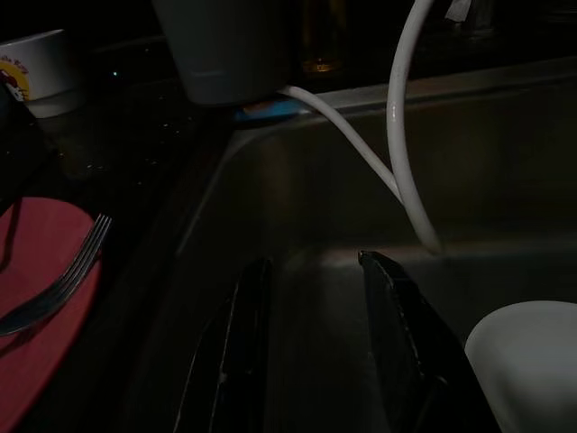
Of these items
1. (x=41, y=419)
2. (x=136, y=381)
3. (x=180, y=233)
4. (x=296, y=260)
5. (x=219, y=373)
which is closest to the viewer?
(x=219, y=373)

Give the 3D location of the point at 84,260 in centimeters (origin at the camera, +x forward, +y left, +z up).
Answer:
(17.2, 9.6, -2.4)

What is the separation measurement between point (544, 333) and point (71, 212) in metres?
0.371

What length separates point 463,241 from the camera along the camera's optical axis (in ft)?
1.315

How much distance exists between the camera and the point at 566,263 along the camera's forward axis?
0.369 m

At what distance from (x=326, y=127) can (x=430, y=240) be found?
0.536 feet

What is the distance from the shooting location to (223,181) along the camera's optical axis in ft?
1.012

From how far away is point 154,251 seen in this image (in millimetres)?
206

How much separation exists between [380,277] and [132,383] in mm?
130

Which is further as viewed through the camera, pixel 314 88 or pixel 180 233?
pixel 314 88

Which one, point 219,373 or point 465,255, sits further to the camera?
point 465,255

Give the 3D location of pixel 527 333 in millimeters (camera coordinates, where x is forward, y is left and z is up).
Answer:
(315, -208, -107)

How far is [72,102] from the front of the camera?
435 mm

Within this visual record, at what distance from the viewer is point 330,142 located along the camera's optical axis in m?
0.358

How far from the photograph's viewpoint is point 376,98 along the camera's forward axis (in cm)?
35.1

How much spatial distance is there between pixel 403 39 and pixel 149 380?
0.783ft

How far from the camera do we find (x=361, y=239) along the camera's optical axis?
408 mm
